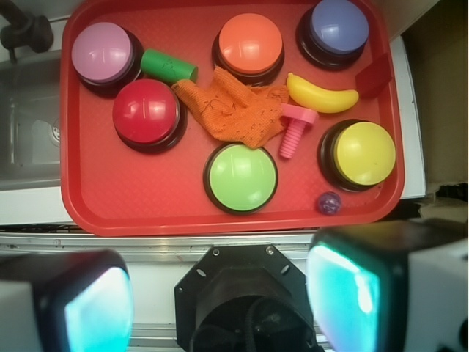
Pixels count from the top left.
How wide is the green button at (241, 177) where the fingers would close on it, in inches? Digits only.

3.1

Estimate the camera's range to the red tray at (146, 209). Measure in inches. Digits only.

11.1

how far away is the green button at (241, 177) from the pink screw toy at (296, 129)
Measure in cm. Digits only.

8.1

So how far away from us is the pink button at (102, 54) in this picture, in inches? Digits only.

9.9

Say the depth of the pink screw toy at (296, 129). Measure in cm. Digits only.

26.4

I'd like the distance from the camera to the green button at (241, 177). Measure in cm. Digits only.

25.5

